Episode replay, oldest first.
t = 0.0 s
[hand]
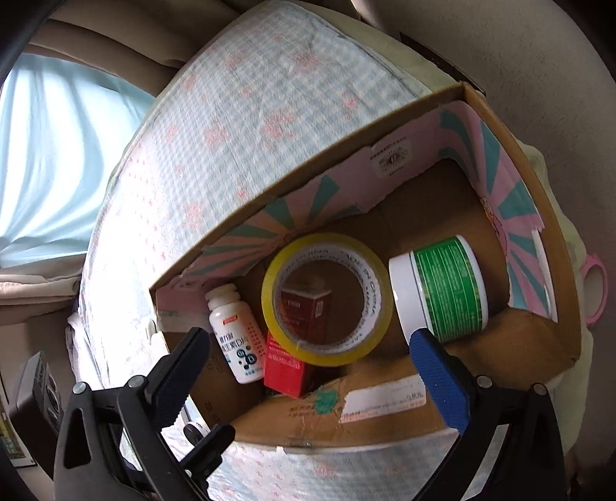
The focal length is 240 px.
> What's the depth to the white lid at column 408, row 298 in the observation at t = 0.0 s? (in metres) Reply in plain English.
The camera is 0.130 meters from the white lid at column 408, row 298 in the observation at t = 0.0 s.
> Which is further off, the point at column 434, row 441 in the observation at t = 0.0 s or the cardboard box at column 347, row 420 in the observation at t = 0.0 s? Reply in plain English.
The point at column 434, row 441 in the observation at t = 0.0 s sits farther back.
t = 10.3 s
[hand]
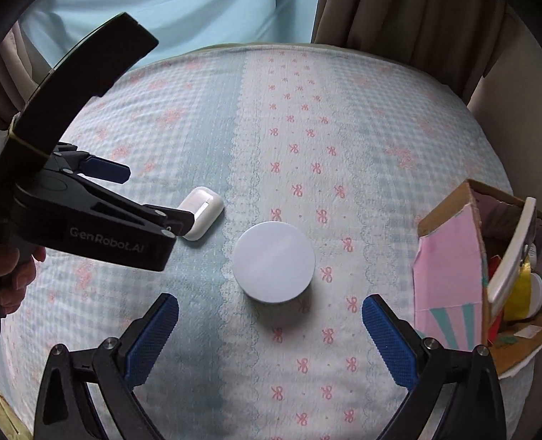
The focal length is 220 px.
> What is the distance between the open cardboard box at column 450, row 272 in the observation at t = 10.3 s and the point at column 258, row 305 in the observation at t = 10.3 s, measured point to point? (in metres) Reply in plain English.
Best guess: 0.185 meters.
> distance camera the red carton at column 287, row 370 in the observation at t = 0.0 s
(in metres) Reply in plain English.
The red carton at column 287, row 370 in the observation at t = 0.0 s sits about 0.204 meters away.
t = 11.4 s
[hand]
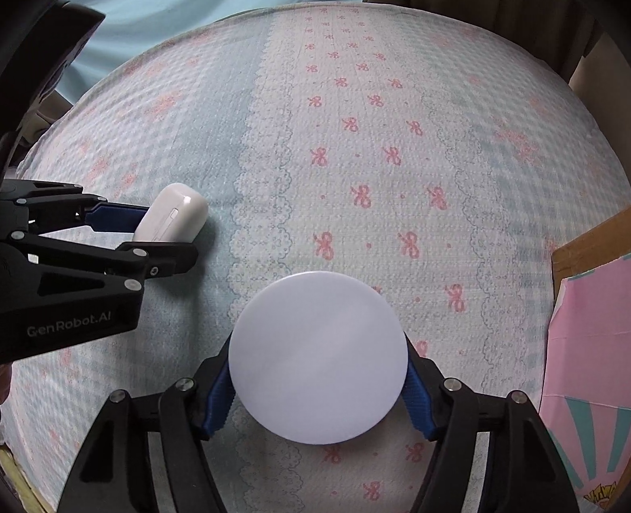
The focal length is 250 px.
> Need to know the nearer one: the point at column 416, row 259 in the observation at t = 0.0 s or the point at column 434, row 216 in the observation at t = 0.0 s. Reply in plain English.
The point at column 416, row 259 in the observation at t = 0.0 s is nearer.
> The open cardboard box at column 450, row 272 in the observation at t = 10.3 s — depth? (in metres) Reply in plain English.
Around 0.142 meters.
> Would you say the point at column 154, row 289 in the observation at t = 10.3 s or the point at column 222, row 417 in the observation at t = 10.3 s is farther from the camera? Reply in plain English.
That would be the point at column 154, row 289 in the observation at t = 10.3 s.
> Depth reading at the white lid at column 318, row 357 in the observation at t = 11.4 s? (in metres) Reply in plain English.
Its depth is about 0.084 meters.
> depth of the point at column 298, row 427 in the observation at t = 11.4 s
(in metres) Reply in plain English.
It's roughly 0.077 meters from the lens.
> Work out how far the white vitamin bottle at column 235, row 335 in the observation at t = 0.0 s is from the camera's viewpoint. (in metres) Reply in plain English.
The camera is 0.226 meters from the white vitamin bottle at column 235, row 335 in the observation at t = 0.0 s.
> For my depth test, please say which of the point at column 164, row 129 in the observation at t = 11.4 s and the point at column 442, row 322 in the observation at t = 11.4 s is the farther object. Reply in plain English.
The more distant is the point at column 164, row 129 in the observation at t = 11.4 s.
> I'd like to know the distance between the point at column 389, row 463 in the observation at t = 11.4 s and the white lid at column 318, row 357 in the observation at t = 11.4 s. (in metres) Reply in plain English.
Close to 0.092 meters.
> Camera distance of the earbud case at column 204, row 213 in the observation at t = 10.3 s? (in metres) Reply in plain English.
The camera is 0.219 meters from the earbud case at column 204, row 213 in the observation at t = 10.3 s.
